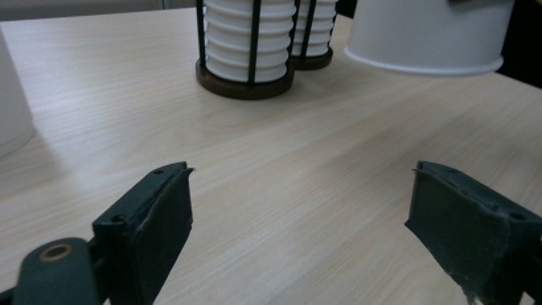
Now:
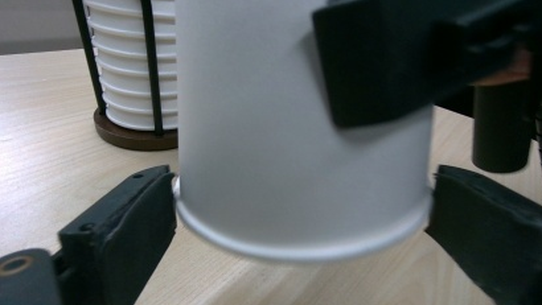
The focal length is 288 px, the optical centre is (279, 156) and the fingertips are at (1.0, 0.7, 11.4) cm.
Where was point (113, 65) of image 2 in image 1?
[219, 21]
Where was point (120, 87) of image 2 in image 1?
[223, 42]
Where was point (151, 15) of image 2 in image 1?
out of view
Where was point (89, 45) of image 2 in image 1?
[200, 3]
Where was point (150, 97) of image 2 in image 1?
[248, 52]
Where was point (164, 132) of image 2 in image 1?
[255, 84]
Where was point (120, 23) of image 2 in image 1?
out of view
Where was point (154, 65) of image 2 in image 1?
[256, 23]
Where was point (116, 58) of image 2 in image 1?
[223, 16]
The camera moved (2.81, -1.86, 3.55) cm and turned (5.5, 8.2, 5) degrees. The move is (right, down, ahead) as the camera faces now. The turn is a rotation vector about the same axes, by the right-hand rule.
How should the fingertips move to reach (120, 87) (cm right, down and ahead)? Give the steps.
In image 1: (223, 42)
Lens distortion: small
Corrected for the turn = (223, 42) rotated by (-5.5, -8.2, -5) degrees = (173, 76)
Disparity in x = 173 − 120 = 53 px
Pixels from centre = 173 − 279 = -106 px
Depth = (focal length × move right − pixels from centre × move ahead) ÷ disparity = (288 × 2.81 − (-106) × 3.55) ÷ 53 = (809.28 − (-376.3)) ÷ 53 = 1185.58 ÷ 53 = 22.4 cm
Right of the camera = (x − centre x) × depth ÷ focal length = (120 − 279) × 22.4 ÷ 288 = -12.4 cm
Down from the camera = (y − centre y) × depth ÷ focal length = (87 − 156) × 22.4 ÷ 288 = -5.4 cm
Offset = (right, down, depth) − fingertips = (-12.4, -5.4, 22.4) − (1.0, 0.7, 11.4) = (-13.4, -6.1, 11.0) cm
Between the fingers? no
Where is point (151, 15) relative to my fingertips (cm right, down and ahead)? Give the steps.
In image 1: out of view, so can't triangulate
Depth by eye ≈ 18.9 cm
Right of the camera ≈ -8.5 cm
Down from the camera ≈ -9.4 cm
Offset = (right, down, depth) − fingertips = (-8.5, -9.4, 18.9) − (1.0, 0.7, 11.4) = (-9.5, -10.1, 7.5) cm
Between the fingers? no
